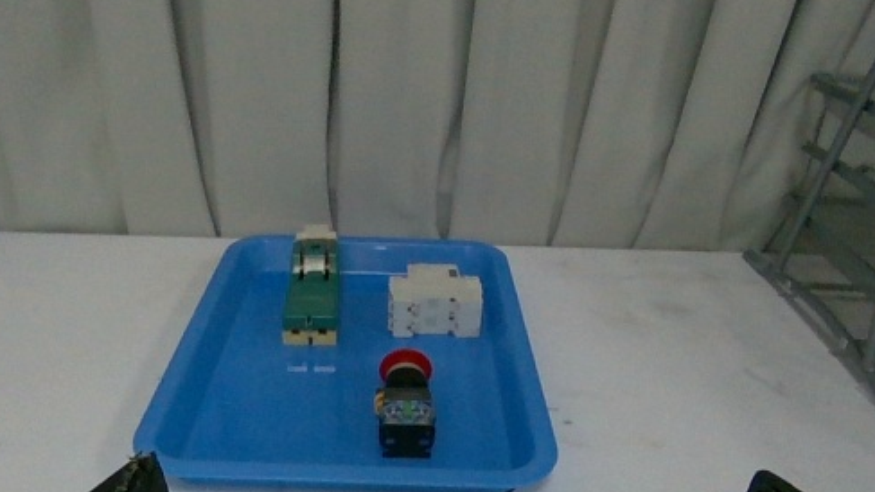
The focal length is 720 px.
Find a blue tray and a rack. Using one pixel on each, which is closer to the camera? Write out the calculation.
Blue tray: at (248, 410), depth ≈ 51.8 cm
Rack: at (859, 257), depth ≈ 58.1 cm
Comparison: 51.8 < 58.1
Closer: blue tray
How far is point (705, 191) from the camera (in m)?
0.71
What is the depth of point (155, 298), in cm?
65.3
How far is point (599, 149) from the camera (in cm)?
68.6
